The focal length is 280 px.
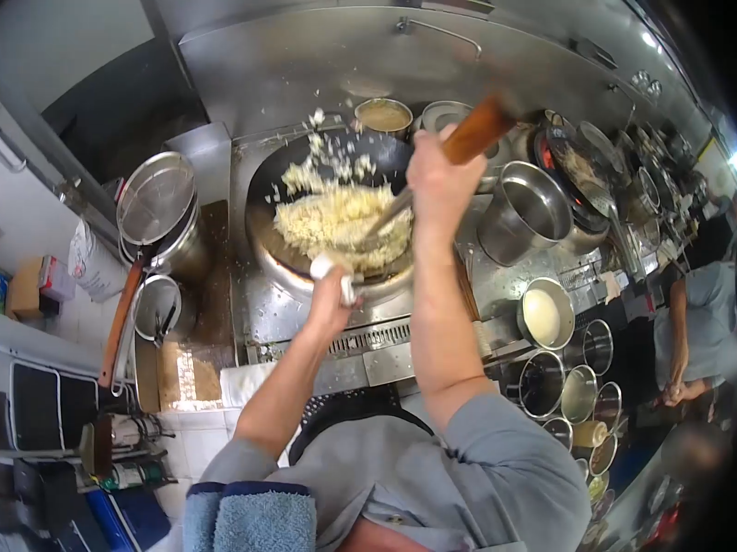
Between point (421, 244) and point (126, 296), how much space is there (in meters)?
0.526

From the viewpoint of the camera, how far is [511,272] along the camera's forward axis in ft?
2.454

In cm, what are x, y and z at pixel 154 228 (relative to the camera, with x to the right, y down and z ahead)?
(-46.7, -10.9, 48.5)

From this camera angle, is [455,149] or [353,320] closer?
[455,149]

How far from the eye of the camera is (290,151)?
25.58 inches

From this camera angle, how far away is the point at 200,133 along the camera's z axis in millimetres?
789

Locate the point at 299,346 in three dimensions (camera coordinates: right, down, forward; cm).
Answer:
(-9.9, 10.5, 39.9)

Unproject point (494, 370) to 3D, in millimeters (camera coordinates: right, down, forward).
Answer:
(332, 240, 652)

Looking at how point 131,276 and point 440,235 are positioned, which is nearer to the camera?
point 440,235

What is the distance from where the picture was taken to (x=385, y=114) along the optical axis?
0.884m

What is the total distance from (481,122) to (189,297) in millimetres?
720

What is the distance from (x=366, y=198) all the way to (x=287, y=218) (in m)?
0.173

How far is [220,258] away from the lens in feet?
2.180

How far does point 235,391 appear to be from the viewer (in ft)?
1.789

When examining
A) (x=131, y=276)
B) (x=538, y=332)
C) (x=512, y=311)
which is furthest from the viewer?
(x=512, y=311)

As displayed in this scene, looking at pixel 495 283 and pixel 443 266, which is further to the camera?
pixel 495 283

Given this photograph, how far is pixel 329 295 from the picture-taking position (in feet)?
1.371

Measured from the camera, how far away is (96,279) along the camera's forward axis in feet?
3.395

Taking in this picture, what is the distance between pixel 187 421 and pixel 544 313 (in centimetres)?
154.8

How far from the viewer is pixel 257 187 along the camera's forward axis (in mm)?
591

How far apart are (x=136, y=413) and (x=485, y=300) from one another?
1671mm

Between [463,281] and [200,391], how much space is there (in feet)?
2.315

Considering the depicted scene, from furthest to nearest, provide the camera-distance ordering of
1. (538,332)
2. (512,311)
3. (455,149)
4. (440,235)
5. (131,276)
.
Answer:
(512,311) → (538,332) → (131,276) → (440,235) → (455,149)
